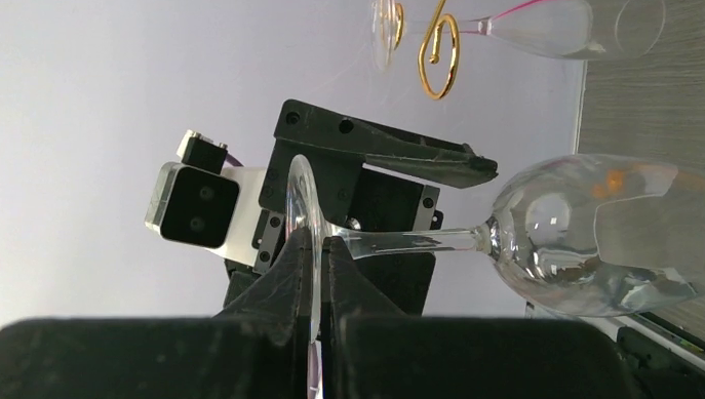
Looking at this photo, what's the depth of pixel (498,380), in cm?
3.3 centimetres
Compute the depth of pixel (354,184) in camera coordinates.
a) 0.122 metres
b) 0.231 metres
b
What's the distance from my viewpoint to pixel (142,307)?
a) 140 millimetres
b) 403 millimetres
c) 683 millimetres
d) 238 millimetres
c
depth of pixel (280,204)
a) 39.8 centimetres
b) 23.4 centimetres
b
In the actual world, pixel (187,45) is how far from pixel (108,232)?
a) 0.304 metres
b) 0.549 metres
a
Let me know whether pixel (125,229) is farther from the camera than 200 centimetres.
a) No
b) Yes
a
